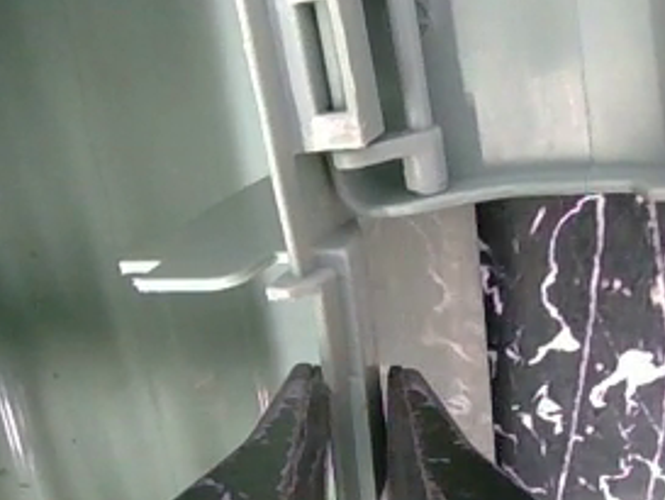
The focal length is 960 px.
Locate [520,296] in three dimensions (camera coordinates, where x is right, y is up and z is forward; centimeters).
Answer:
(4.7, -1.2, 23.7)

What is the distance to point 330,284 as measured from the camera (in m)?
0.131

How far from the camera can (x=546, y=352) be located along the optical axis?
0.781 feet

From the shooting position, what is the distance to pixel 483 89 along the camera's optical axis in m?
0.127

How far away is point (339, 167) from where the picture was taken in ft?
0.426

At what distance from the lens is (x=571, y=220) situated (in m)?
0.224

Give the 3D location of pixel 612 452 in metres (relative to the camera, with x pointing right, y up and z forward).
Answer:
(0.071, -0.051, 0.238)

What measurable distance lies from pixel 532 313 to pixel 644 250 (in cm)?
3.3

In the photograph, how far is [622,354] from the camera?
22.9 centimetres

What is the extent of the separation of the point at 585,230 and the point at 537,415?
0.174 ft

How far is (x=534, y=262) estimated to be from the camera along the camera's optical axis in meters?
0.232

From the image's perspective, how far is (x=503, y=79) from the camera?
12.6cm

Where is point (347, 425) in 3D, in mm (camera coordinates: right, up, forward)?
(2, -25, 136)

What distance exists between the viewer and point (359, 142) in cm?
12.5
